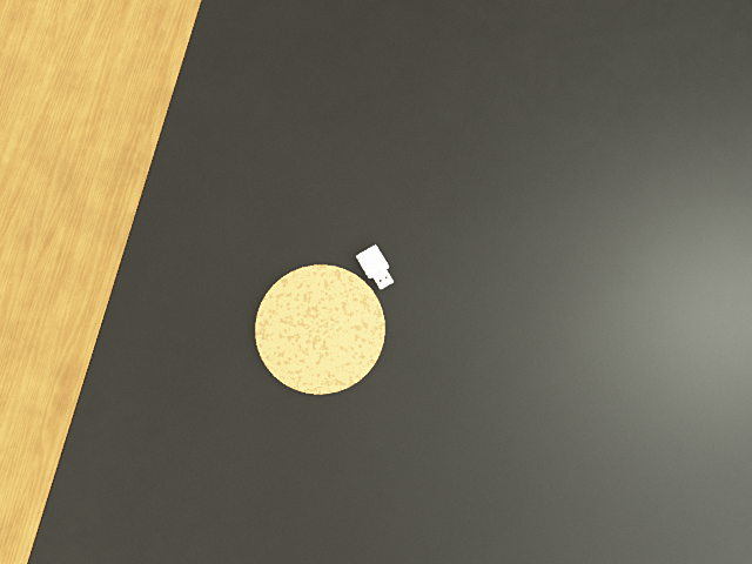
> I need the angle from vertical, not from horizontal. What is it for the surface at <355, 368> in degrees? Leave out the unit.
90
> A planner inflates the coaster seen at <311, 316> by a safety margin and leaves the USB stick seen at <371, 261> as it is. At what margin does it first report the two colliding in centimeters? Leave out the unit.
0.4
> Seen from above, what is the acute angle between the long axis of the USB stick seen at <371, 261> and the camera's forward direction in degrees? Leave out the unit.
29
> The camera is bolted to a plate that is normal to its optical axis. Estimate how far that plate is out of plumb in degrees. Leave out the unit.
80
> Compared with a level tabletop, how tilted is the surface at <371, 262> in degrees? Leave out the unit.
1
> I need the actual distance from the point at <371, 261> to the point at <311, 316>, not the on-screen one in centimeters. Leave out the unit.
6.3
